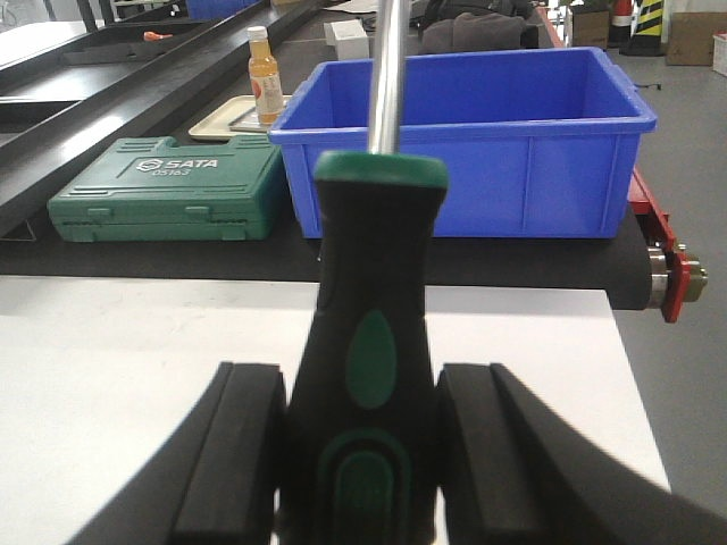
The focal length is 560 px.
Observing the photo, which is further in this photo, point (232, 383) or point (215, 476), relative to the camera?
point (232, 383)

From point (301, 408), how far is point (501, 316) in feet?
2.10

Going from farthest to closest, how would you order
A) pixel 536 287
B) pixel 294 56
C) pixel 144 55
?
pixel 144 55 > pixel 294 56 > pixel 536 287

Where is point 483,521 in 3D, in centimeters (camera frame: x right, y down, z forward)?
(1.6, 3.6, 7.6)

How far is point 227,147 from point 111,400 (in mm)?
485

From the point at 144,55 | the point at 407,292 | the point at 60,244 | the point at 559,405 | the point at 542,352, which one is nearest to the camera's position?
the point at 407,292

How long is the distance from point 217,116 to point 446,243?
0.77 metres

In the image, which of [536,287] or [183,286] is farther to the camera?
[183,286]

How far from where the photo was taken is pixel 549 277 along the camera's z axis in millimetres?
752

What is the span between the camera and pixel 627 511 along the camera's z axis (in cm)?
6.8

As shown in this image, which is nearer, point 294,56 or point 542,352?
point 542,352

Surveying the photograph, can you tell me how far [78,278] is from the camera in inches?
34.73

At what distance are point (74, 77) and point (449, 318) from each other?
2.14 metres

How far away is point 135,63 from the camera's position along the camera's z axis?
7.823 ft

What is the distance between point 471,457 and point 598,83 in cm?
91.3

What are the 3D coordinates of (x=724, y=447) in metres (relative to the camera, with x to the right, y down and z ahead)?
(0.867, 0.462, 1.356)

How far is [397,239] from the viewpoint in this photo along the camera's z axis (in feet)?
0.32

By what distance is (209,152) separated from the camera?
0.97 metres

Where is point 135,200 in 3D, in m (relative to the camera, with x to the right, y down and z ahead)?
(-0.337, -0.082, 0.845)

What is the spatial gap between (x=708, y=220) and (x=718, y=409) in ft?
3.33

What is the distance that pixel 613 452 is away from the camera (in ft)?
1.73

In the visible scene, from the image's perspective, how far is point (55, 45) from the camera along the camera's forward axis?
8.310 ft

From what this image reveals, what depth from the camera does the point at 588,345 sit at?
65.4 cm
